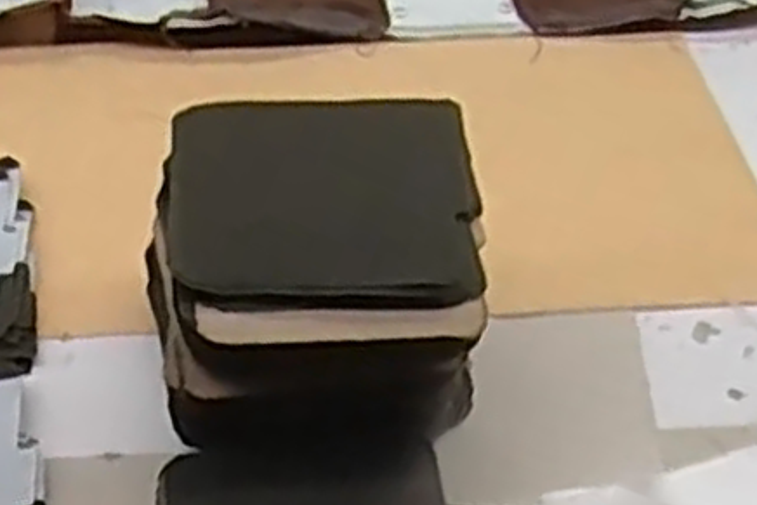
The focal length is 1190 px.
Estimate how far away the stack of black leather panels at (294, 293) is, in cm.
57.3
